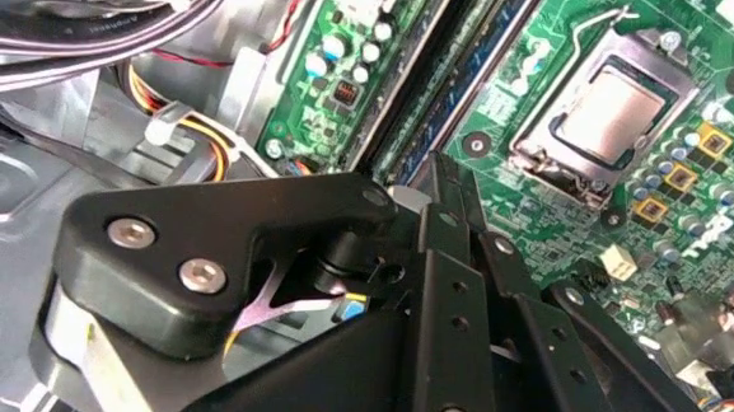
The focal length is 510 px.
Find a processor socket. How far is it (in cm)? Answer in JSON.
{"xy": [603, 113], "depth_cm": 19.8}
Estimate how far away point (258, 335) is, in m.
0.281
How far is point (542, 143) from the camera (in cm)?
20.6
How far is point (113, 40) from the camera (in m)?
0.133
